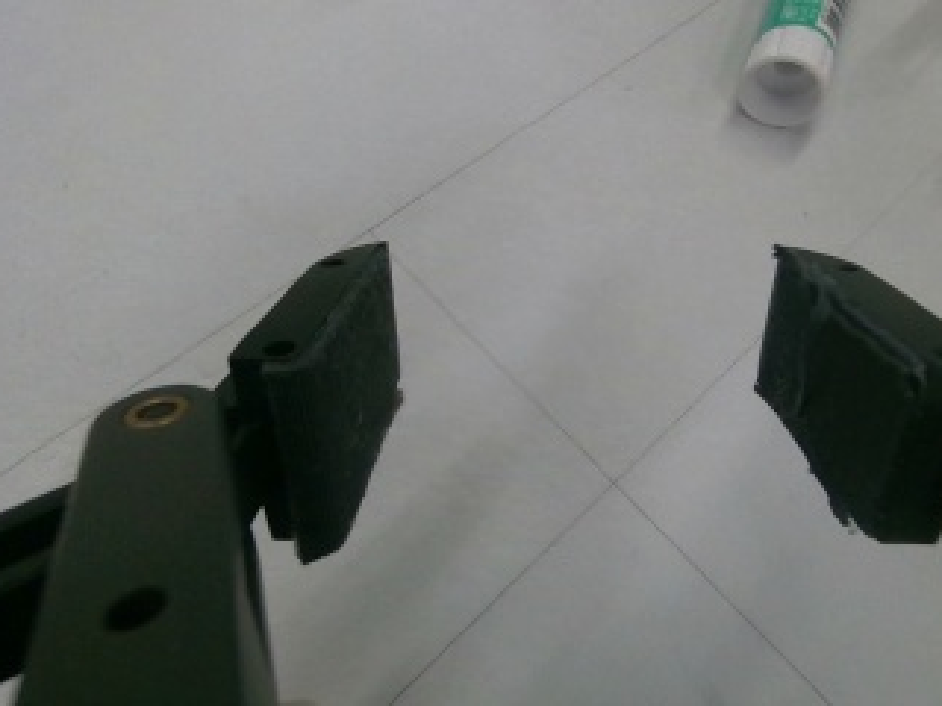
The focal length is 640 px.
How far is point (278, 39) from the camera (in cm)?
19.9
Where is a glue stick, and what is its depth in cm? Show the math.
Pixel: (787, 69)
Edge pixels: (754, 49), (831, 68)
Size in pixels = sqrt((831 - 754)^2 + (68 - 49)^2) = 79 px
Actual size: about 2.2 cm
Depth = focal length * actual size / size in pixels = 640 * 2.2 / 79 = 17.8 cm
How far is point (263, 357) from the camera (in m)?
0.078
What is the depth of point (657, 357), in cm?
16.3
